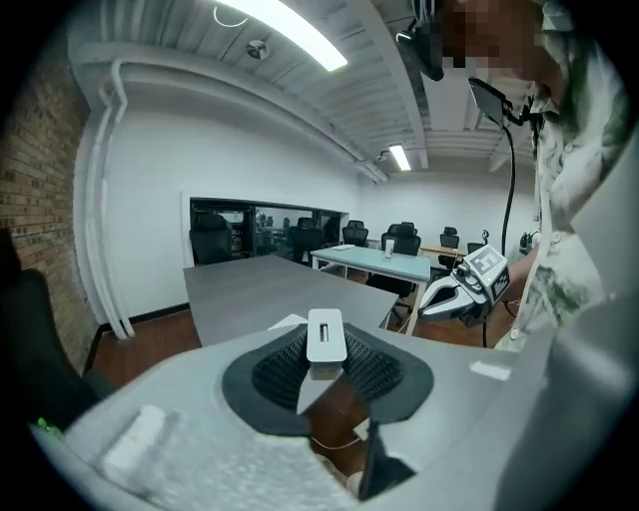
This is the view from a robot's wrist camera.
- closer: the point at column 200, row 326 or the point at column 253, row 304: the point at column 200, row 326
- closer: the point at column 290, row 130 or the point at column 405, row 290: the point at column 405, row 290
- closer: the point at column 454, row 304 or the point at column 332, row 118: the point at column 454, row 304
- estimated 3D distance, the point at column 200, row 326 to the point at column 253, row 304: 218 mm
